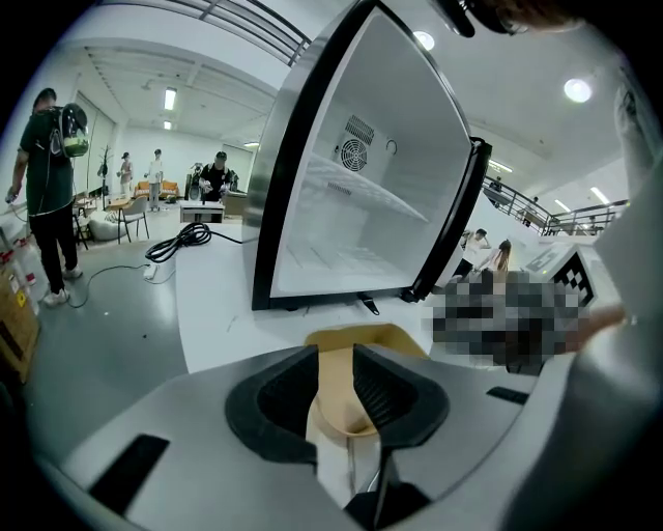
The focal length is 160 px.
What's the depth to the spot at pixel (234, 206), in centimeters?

~354.8 cm.

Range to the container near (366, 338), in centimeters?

~21.4 cm.

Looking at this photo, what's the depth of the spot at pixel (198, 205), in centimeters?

~165.6 cm.

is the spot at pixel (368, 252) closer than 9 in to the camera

No.

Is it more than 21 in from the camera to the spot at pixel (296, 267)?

No.

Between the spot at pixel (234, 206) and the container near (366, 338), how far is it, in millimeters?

~4610 mm.

